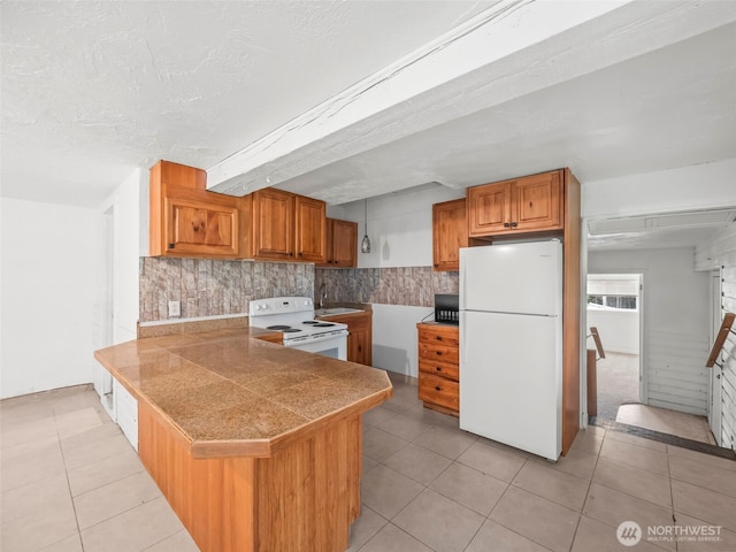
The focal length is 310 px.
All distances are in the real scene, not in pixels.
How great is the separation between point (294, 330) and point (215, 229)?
1131 mm

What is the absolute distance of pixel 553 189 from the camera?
248cm

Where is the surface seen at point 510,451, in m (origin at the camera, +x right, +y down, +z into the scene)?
(1.16, 1.43, 2.57)

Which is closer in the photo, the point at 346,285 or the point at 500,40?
the point at 500,40

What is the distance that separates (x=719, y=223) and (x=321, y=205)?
400 centimetres

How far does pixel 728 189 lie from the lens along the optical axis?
7.61ft

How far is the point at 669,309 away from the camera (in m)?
5.09

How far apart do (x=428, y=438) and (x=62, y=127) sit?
334cm

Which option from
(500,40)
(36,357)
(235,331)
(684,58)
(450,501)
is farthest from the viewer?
(36,357)

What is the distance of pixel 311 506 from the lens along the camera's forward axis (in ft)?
4.46

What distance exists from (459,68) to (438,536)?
222cm

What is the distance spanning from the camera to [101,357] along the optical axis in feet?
6.04

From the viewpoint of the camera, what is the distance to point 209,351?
2.03m

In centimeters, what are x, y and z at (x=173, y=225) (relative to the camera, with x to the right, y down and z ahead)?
(-145, -37, 234)

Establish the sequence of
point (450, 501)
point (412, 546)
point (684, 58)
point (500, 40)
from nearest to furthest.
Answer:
point (500, 40) < point (684, 58) < point (412, 546) < point (450, 501)

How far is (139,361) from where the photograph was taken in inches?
68.3

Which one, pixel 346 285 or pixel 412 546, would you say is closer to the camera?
pixel 412 546

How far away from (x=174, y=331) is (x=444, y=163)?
2.54 metres

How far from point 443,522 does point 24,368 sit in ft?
15.2

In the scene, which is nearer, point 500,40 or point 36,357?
point 500,40

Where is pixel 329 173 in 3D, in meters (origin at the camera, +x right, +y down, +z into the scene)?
(-0.32, -0.86, 2.63)

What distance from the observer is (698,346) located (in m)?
4.78

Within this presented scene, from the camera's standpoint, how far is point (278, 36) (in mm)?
1124
